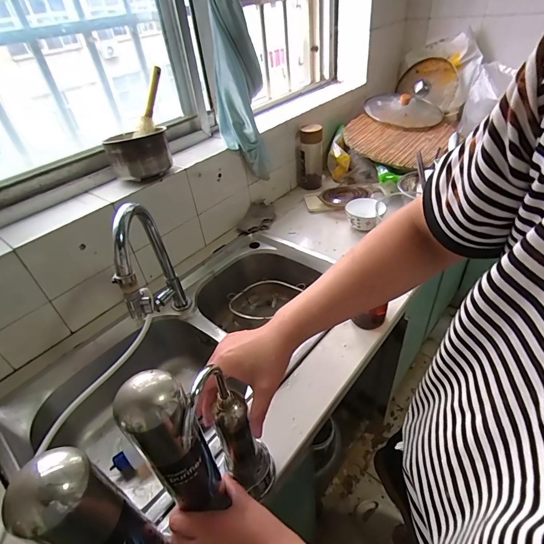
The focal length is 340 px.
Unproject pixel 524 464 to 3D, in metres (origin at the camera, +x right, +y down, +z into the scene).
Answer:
(0.163, 0.124, 0.221)

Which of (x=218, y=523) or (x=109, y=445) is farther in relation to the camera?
(x=109, y=445)

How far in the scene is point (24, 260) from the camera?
2.115 ft

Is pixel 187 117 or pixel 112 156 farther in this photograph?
pixel 187 117

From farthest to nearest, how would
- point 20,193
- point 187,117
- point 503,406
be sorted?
point 187,117 > point 20,193 > point 503,406

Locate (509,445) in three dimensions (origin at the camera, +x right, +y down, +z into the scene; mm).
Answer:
(165, 120, 238)

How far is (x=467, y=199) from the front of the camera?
0.29m

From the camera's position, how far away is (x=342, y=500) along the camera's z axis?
1.13m

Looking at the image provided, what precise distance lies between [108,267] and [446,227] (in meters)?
0.71

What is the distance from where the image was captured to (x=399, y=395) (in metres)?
1.41

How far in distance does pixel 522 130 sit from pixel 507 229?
0.09 m

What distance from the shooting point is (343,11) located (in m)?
1.26

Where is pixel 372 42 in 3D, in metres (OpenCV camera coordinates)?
(0.368, -0.842, 1.262)

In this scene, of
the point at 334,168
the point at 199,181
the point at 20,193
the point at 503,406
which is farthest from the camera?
the point at 334,168

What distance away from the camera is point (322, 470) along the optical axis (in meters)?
1.01

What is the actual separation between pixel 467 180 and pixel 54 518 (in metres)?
0.39

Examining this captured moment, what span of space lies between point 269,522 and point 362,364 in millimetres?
352

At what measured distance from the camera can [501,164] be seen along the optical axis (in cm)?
25.6

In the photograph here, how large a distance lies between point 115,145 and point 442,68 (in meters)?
1.27

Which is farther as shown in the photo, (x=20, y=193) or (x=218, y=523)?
(x=20, y=193)

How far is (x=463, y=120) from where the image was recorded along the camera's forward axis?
1.25m

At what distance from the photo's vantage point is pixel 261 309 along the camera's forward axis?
100.3cm

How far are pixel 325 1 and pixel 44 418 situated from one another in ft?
4.92
